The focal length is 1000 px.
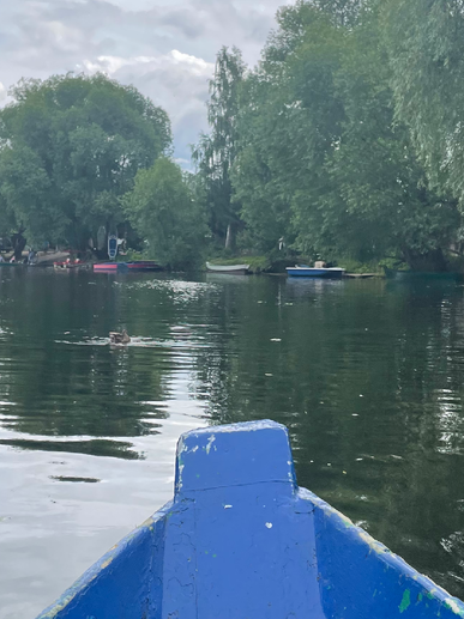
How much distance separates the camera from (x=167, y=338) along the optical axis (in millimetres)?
19969

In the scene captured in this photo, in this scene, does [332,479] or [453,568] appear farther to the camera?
[332,479]

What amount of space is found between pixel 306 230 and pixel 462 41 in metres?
30.3

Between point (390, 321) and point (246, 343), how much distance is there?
6.39m

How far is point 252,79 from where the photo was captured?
66549 millimetres

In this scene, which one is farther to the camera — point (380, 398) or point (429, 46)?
point (429, 46)

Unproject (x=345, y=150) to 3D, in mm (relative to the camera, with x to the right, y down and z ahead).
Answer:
(5783, -8111, 50897)

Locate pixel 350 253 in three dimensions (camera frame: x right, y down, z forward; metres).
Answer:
(6.86, -3.26, 57.95)

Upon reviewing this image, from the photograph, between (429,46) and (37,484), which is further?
(429,46)

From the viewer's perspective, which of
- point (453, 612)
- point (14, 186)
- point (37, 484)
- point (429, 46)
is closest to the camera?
point (453, 612)

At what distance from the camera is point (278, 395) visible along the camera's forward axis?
478 inches

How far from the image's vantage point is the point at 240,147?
71831mm

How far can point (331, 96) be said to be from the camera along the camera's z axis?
54.9 metres

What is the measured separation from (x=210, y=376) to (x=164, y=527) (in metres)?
10.1

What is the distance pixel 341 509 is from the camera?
22.9 ft

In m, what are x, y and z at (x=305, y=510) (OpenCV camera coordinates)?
(0.29, 0.81, 4.02)

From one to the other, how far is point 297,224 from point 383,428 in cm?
4885

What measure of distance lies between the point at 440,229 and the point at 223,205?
28.2 meters

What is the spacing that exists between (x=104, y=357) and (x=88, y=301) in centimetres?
1722

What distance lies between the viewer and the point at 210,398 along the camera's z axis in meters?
11.9

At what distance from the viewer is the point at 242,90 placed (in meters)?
68.6

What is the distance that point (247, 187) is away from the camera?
6508 cm

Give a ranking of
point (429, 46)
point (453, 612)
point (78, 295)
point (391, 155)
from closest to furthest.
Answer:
point (453, 612)
point (429, 46)
point (78, 295)
point (391, 155)
